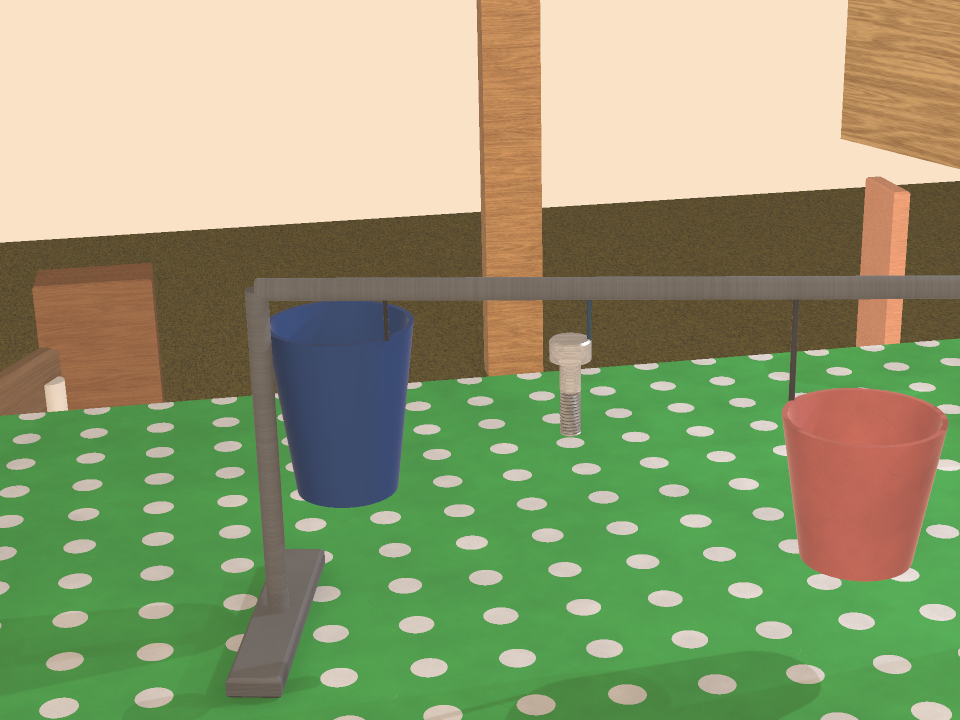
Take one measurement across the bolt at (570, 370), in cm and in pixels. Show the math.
True span ≈ 5.7 cm
Endpoints: (570, 333), (570, 435)
Apparent span = 435 - 333 = 102 px
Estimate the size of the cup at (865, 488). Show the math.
True span ≈ 10.8 cm
Endpoints: (865, 388), (865, 580)
Apparent span = 580 - 388 = 192 px
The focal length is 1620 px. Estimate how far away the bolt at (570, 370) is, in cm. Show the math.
Depth = focal length · true span / apparent span = 1620 · 5.7 / 102 = 90.5 cm
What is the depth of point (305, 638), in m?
0.93
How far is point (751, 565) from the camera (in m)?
1.01
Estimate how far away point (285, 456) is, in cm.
118.8
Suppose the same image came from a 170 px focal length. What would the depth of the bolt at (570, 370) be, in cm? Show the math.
Depth = focal length · true span / apparent span = 170 · 5.7 / 102 = 9.5 cm
